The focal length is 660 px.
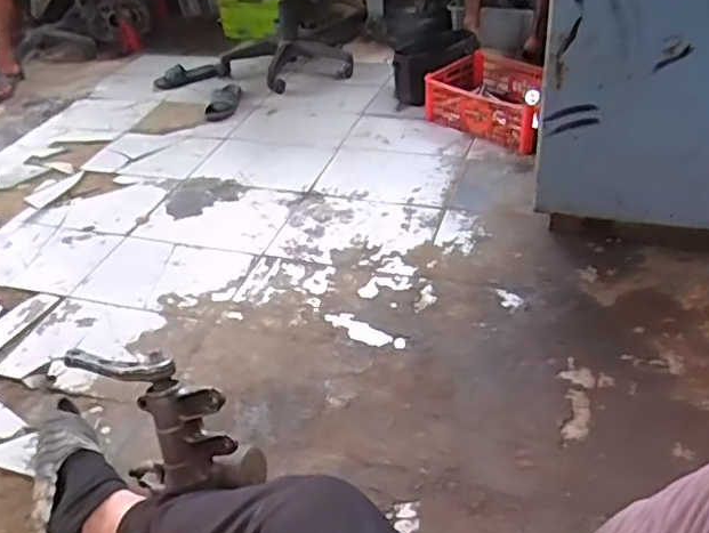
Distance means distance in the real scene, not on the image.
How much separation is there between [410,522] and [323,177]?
104.3cm

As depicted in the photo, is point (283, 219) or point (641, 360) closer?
point (641, 360)

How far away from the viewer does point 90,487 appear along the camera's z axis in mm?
1011

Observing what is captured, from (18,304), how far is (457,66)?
1.33 m

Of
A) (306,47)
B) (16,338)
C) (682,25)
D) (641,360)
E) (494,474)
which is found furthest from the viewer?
(306,47)

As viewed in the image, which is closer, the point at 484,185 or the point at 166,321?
the point at 166,321

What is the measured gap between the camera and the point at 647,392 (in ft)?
3.67

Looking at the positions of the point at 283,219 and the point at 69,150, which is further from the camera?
the point at 69,150

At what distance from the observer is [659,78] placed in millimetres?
1022

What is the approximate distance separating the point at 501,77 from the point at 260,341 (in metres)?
1.10

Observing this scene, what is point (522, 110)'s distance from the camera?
5.615 ft

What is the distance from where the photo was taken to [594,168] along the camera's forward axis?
116.4cm

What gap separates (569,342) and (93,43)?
2208 mm

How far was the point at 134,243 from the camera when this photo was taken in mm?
1655

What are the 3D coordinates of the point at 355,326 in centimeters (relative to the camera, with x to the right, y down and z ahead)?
(0.2, 12.5, 136.3)

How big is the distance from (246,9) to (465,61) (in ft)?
3.16

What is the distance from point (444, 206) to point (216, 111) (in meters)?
0.88

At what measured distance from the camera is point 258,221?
5.527 ft

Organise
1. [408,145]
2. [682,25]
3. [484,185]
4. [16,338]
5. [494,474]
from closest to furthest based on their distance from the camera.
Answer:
[682,25] < [494,474] < [16,338] < [484,185] < [408,145]

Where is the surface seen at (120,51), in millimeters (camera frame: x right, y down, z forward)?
(-926, -849, 2587)

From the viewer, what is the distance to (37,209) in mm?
1818

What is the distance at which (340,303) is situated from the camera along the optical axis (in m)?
1.43

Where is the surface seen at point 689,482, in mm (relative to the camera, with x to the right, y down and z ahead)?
(185, 119, 366)
